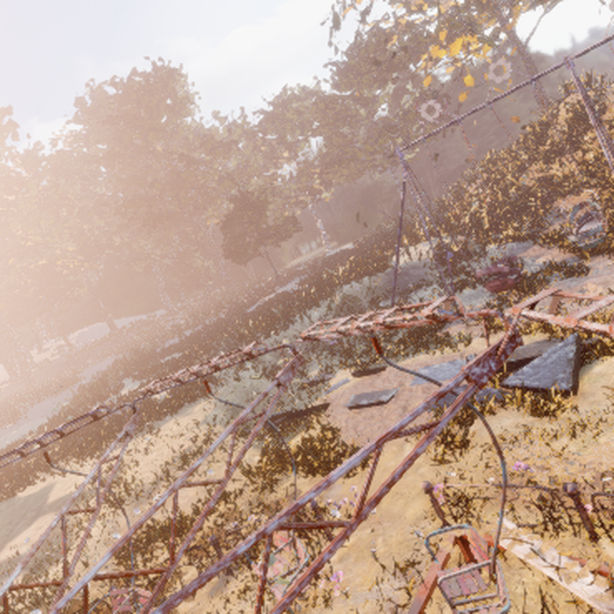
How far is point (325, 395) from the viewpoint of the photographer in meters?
17.7

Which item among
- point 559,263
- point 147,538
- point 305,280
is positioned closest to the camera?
point 147,538

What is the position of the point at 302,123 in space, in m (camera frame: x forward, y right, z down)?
(64.63, -0.90, -22.52)

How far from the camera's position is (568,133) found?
3010cm

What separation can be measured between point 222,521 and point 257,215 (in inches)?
1393

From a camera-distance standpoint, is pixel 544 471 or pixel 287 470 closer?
pixel 544 471

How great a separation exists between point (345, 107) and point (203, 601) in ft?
174

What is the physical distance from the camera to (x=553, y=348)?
40.9 feet

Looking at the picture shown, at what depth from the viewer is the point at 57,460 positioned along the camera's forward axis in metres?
20.8

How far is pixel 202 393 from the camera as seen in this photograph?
67.4ft

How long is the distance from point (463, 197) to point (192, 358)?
21499 mm

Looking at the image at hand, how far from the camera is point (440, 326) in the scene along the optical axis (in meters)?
18.7

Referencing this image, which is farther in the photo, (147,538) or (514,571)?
(147,538)

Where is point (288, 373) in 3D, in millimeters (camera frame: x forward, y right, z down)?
(5648, -226, 685)

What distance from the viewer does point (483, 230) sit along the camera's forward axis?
2767 cm

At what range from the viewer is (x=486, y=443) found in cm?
1010

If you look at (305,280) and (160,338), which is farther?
(160,338)

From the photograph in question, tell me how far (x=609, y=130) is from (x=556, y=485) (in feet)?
80.0

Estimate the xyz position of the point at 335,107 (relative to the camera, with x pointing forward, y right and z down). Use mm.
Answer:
(55621, 2682, -20997)

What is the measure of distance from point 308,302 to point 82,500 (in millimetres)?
16068

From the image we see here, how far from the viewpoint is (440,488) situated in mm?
8820

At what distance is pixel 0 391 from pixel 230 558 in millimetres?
80274

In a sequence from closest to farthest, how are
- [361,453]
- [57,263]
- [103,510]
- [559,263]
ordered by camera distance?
[361,453]
[103,510]
[559,263]
[57,263]
